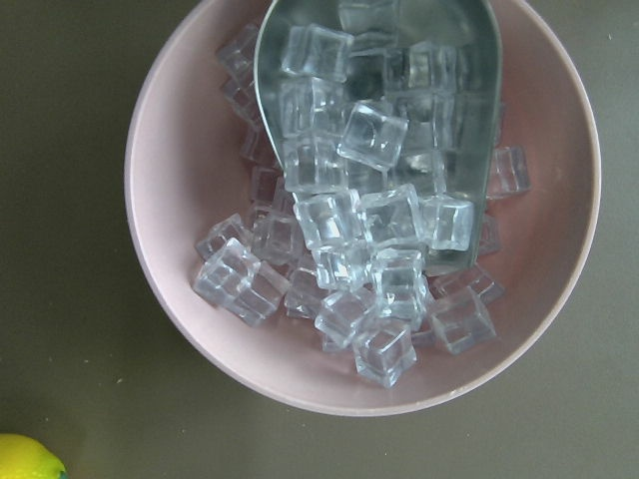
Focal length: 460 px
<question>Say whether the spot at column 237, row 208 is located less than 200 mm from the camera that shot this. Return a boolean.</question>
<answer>false</answer>
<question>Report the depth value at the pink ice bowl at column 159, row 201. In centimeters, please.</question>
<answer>Somewhere near 21.2 cm.</answer>
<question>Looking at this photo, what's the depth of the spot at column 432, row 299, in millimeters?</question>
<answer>The spot at column 432, row 299 sits about 227 mm away.</answer>
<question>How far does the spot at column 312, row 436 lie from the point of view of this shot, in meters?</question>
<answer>Roughly 0.300 m.</answer>
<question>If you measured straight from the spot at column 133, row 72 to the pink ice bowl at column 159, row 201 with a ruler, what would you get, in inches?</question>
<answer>Looks like 4.7 in.</answer>
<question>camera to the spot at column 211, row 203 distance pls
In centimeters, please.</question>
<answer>About 25.3 cm from the camera.</answer>
